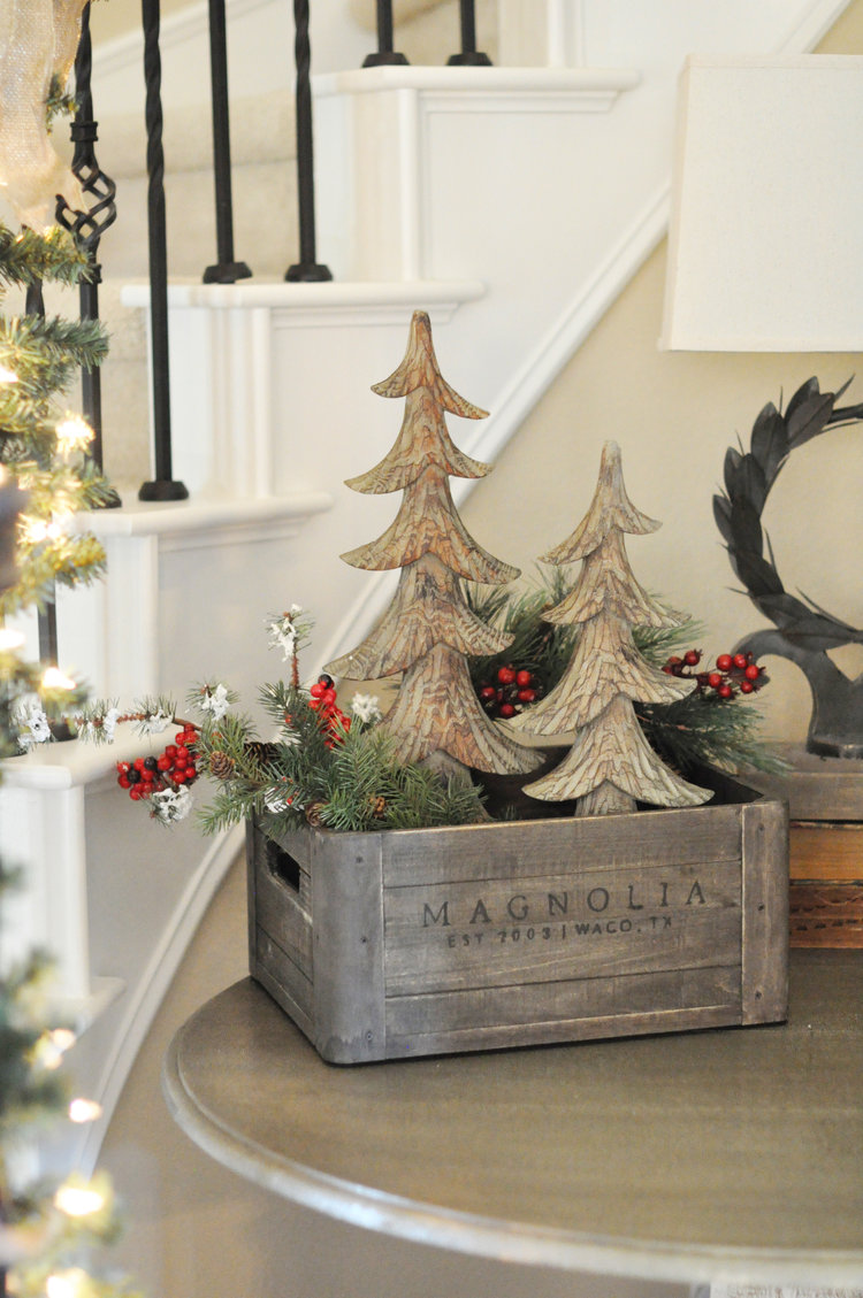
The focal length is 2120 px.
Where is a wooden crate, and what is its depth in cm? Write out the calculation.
Pixel: (525, 929)
Edge pixels: (252, 949), (786, 909)
Size in pixels = √((786 − 252)² + (949 − 909)²) = 535 px
True size ≈ 44.7 cm
Depth = focal length × true size / size in pixels = 2120 × 44.7 / 535 = 177.1 cm
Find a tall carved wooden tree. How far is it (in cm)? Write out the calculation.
Pixel: (429, 581)
Edge pixels: (413, 315), (444, 767)
Size in pixels = √((444 − 413)² + (767 − 315)²) = 453 px
True size ≈ 39.3 cm
Depth = focal length × true size / size in pixels = 2120 × 39.3 / 453 = 183.9 cm
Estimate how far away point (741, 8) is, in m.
2.238
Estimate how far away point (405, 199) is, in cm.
217.9
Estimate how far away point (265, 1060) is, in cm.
176.8
